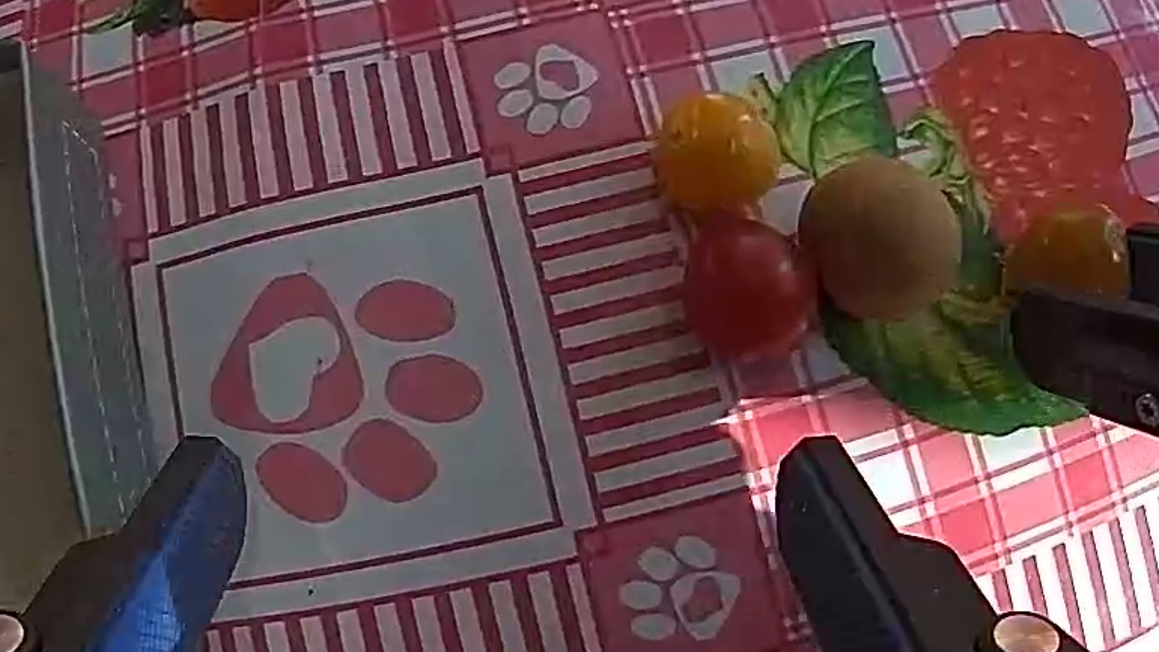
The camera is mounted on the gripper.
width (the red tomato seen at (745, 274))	2.1 cm
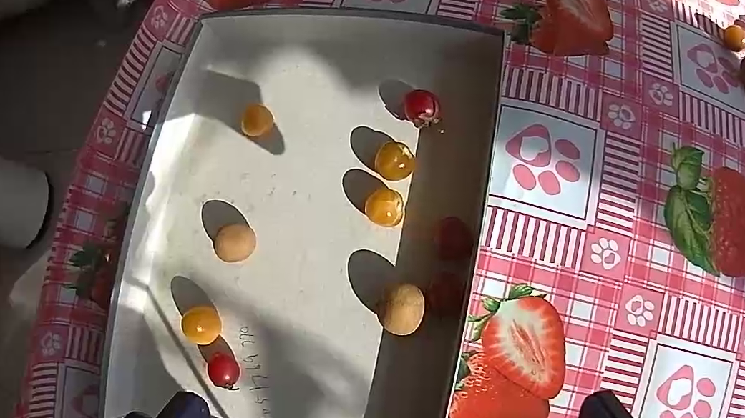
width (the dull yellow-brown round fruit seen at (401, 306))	2.3 cm
